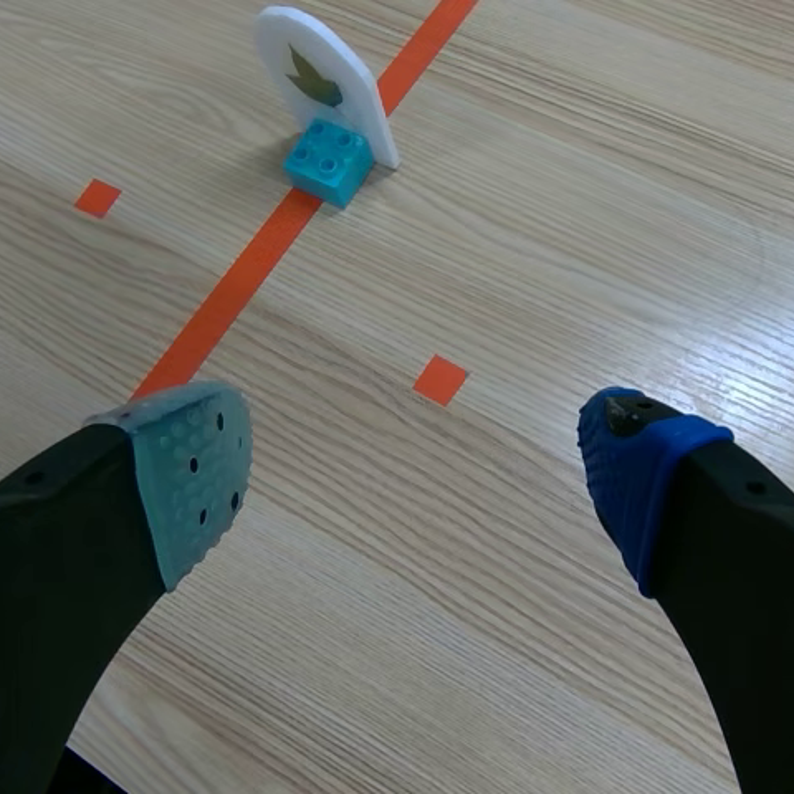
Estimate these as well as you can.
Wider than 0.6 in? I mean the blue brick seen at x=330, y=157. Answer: Yes
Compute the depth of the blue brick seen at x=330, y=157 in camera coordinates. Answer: Approximately 32.9 cm
